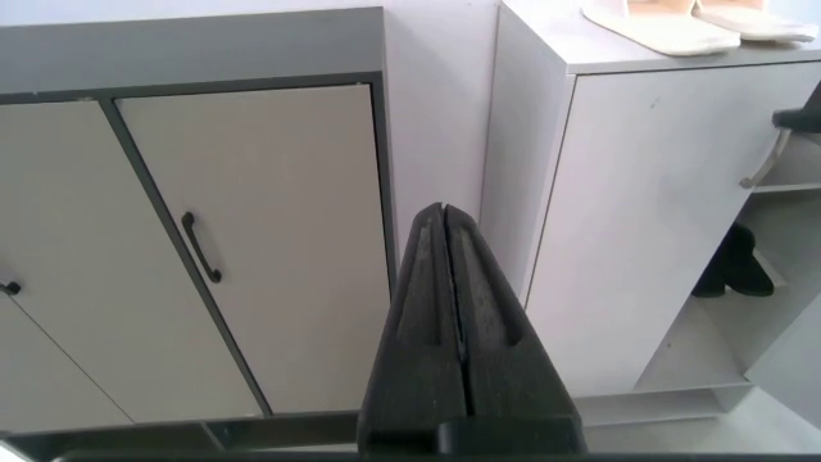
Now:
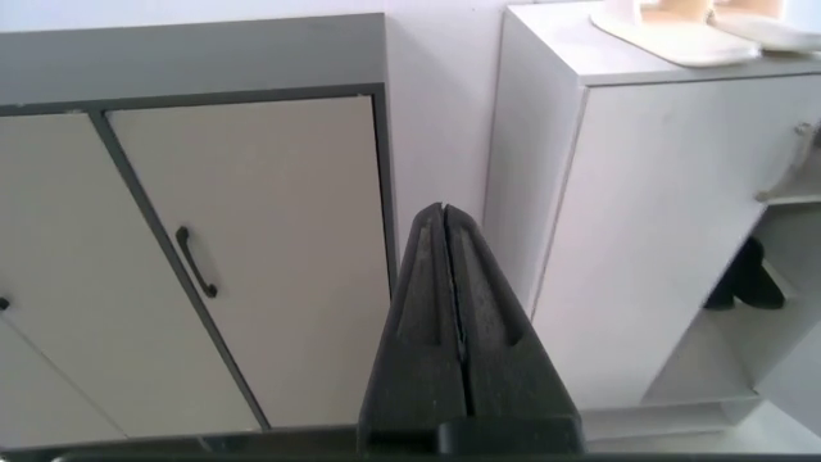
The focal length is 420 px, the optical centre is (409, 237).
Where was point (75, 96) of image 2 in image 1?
[86, 85]
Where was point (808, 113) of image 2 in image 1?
[787, 101]
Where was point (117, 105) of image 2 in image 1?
[126, 93]
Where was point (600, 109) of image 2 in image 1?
[589, 98]
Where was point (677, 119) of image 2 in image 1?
[663, 107]
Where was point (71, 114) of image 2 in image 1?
[82, 102]
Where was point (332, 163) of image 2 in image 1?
[332, 150]
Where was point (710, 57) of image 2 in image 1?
[693, 46]
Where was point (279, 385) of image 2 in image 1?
[280, 371]
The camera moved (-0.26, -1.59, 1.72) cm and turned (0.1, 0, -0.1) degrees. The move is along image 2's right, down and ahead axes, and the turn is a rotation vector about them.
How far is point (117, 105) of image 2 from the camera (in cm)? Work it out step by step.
Match in image 1: (126, 93)
Lens distortion: small
Without the rotation = (126, 93) rotated by (-0.1, 0, 0.1) degrees = (126, 93)
Shift in y = 93 - 105 = -12 px
Pixels from centre = 93 - 237 = -144 px
Depth = (focal length * move down - pixels from centre * move ahead) / shift = (420 * (-1.59) - (-144) * 1.72) / (-12) = (-667.8 - (-247.68)) / (-12) = -420.12 / (-12) = 35.0 cm
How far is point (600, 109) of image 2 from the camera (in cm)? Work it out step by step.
Match in image 1: (589, 98)
Lens distortion: small
Without the rotation = (589, 98) rotated by (-0.1, 0, 0.1) degrees = (589, 99)
Shift in x = 589 - 600 = -11 px
Pixels from centre = 589 - 409 = 180 px
Depth = (focal length * move right - pixels from centre * move ahead) / shift = (420 * (-0.26) - 180 * 1.72) / (-11) = (-109.2 - 309.6) / (-11) = -418.8 / (-11) = 38.1 cm
